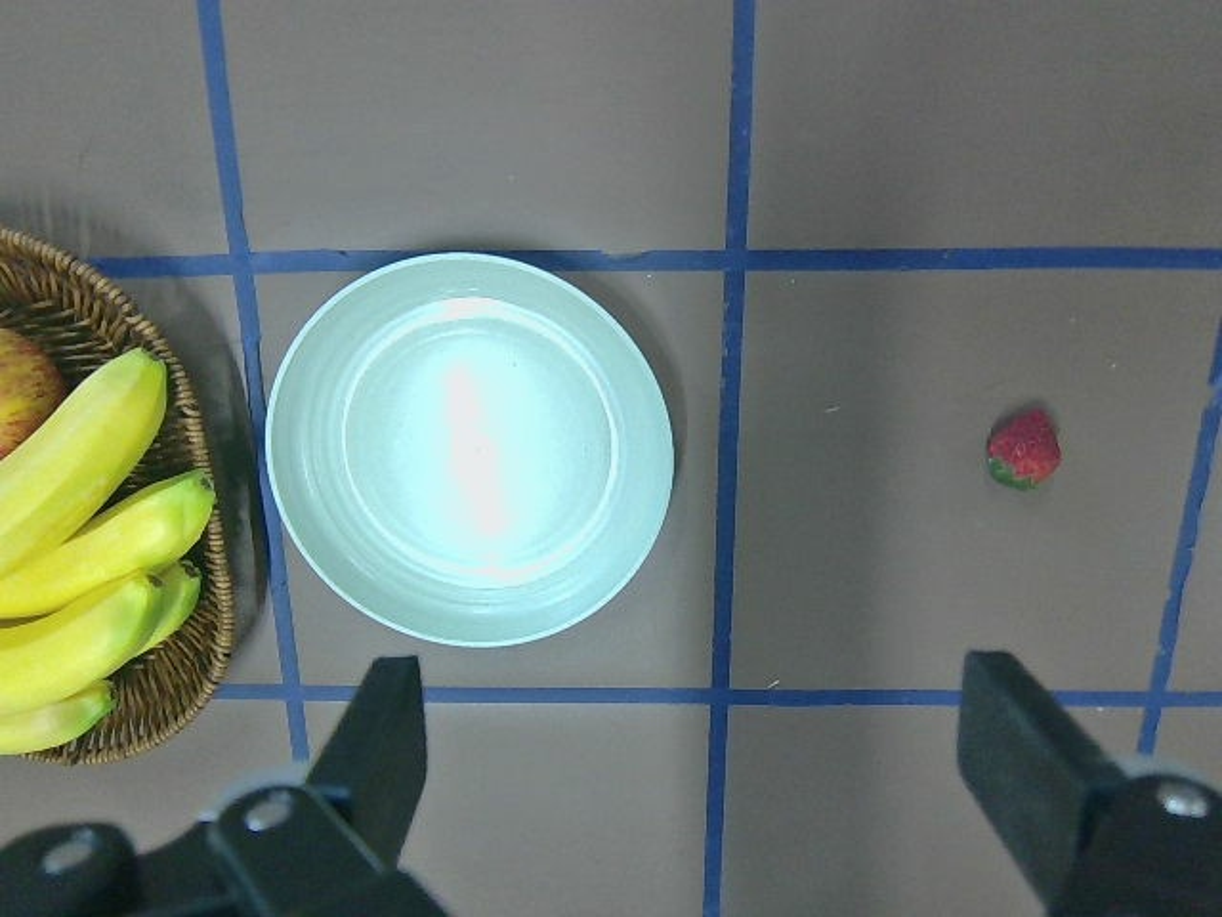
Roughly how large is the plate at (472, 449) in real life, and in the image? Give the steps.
Actual span ≈ 19.5 cm
Opposite edges: (285, 358), (652, 541)
Span in the image = √((652 − 285)² + (541 − 358)²) = 410 px
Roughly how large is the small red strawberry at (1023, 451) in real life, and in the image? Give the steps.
Actual span ≈ 3.3 cm
Opposite edges: (989, 469), (1054, 437)
Span in the image = √((1054 − 989)² + (469 − 437)²) = 72 px
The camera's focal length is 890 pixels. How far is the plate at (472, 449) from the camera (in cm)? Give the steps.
Distance from the camera = focal length × actual span ÷ span in the image = 890 × 19.5 ÷ 410 = 42.3 cm
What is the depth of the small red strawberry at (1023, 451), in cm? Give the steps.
Distance from the camera = focal length × actual span ÷ span in the image = 890 × 3.3 ÷ 72 = 40.8 cm
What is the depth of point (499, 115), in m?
0.409
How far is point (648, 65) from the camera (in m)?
0.402
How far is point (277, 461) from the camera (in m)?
0.432
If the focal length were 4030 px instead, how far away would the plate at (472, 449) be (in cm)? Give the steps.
Distance from the camera = focal length × actual span ÷ span in the image = 4030 × 19.5 ÷ 410 = 191.7 cm
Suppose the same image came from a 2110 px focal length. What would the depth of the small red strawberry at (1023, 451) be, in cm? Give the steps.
Distance from the camera = focal length × actual span ÷ span in the image = 2110 × 3.3 ÷ 72 = 96.7 cm
